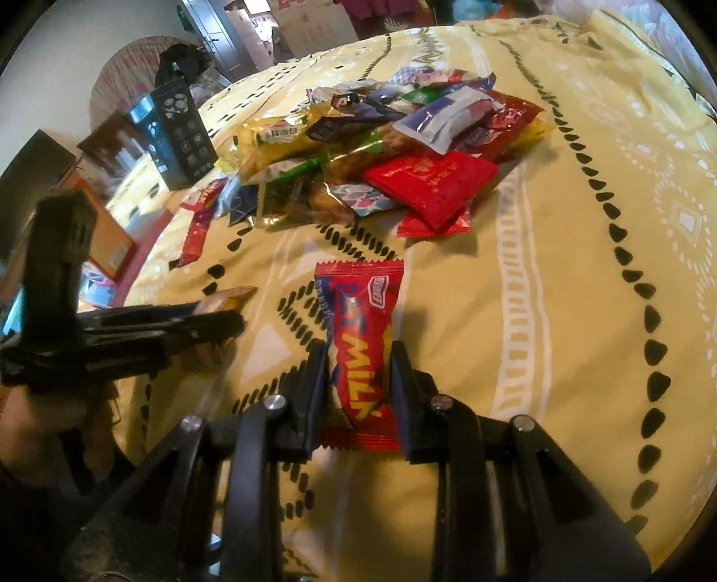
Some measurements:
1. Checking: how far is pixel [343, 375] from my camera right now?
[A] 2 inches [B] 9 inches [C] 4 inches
[C]
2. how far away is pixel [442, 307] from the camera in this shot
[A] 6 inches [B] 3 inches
[A]
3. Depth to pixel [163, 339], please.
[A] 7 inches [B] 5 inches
[B]
